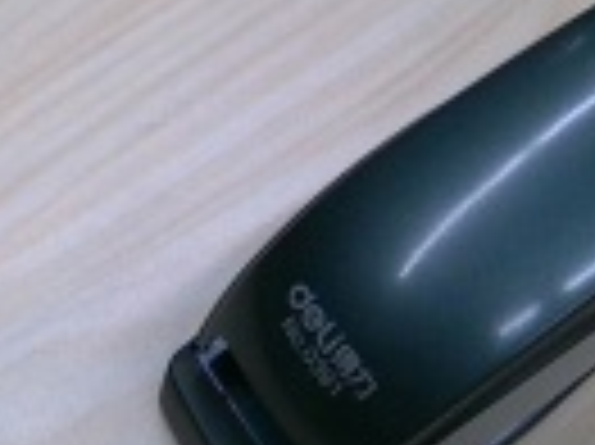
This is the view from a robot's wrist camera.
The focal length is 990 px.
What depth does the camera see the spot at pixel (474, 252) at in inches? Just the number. 5.8
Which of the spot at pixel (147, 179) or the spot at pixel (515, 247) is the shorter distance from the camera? spot at pixel (515, 247)
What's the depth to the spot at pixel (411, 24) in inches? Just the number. 9.8
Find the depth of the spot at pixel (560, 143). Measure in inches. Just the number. 5.9
